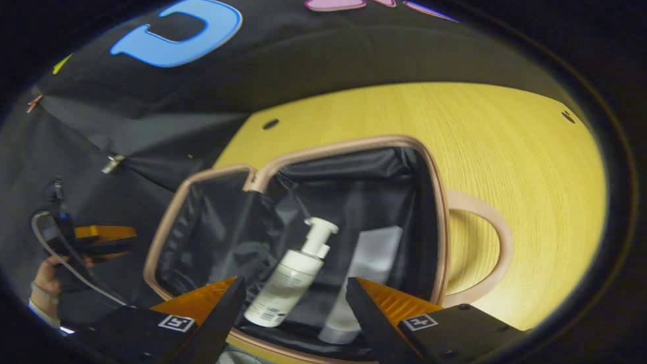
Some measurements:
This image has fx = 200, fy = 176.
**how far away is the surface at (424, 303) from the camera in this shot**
8.3cm

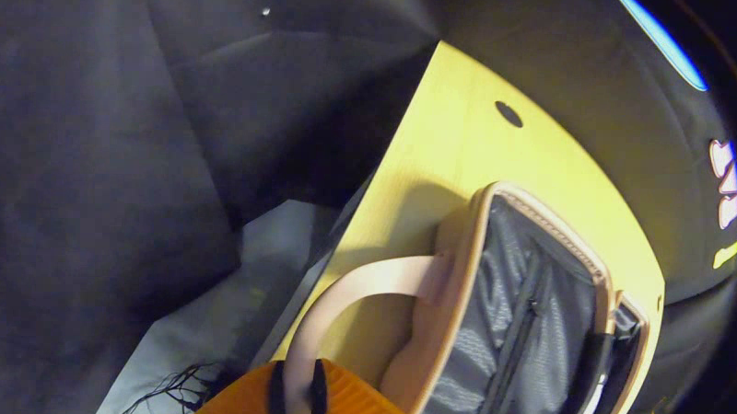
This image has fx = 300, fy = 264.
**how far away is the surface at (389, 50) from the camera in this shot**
46.2cm

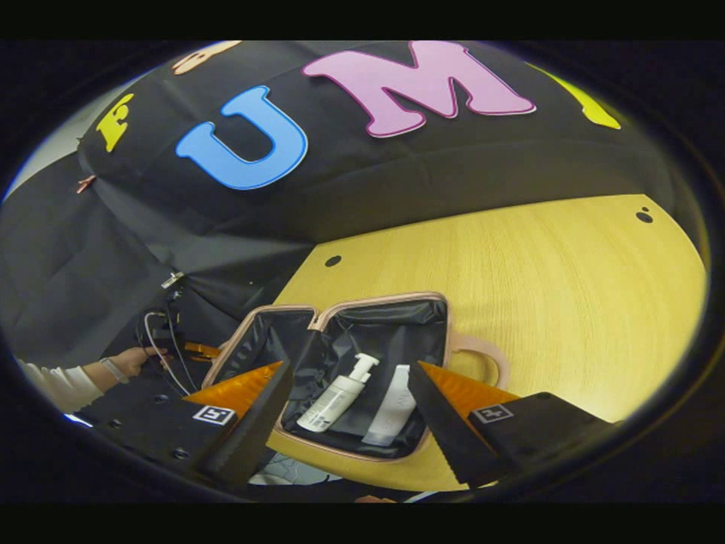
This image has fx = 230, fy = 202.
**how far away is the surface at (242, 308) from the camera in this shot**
72.9cm

